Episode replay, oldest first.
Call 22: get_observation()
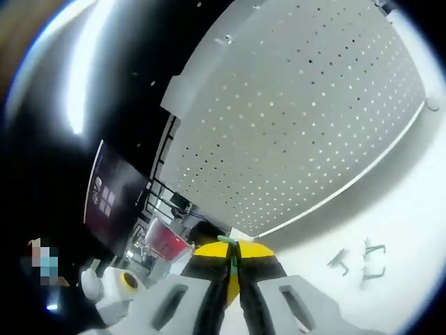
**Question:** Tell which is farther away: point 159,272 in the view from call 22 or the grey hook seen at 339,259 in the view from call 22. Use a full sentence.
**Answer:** For point 159,272 in the view from call 22 versus the grey hook seen at 339,259 in the view from call 22, the deeper object is point 159,272 in the view from call 22.

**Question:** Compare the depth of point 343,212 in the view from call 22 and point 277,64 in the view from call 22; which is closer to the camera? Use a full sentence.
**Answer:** For point 343,212 in the view from call 22 versus point 277,64 in the view from call 22, closer to the camera is point 277,64 in the view from call 22.

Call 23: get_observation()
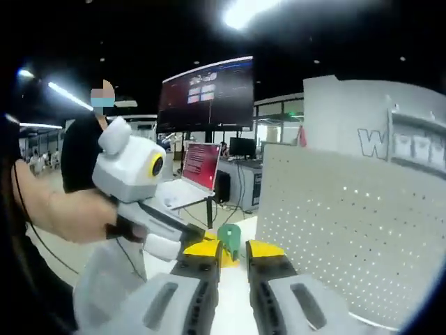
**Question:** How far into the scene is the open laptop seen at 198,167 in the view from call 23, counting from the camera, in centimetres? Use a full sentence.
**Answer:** Relative to the camera, the open laptop seen at 198,167 in the view from call 23 sits at a depth of 80.9 centimetres.

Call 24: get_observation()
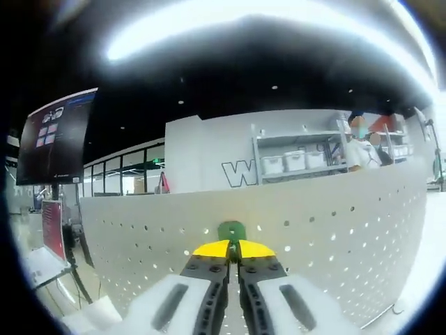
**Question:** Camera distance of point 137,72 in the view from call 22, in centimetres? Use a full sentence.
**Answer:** In camera coordinates, point 137,72 in the view from call 22 has a depth of 156.6 centimetres.

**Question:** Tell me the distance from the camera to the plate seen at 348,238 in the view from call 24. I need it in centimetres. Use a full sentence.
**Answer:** The distance between the lens and the plate seen at 348,238 in the view from call 24 is 10.9 centimetres.

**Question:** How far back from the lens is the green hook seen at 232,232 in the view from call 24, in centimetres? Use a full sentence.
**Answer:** From where the picture was taken, the green hook seen at 232,232 in the view from call 24 is about 13.4 centimetres away.

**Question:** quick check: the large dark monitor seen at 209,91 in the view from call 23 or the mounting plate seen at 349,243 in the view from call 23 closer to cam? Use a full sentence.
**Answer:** Out of the large dark monitor seen at 209,91 in the view from call 23 and the mounting plate seen at 349,243 in the view from call 23, closest to the camera is the mounting plate.

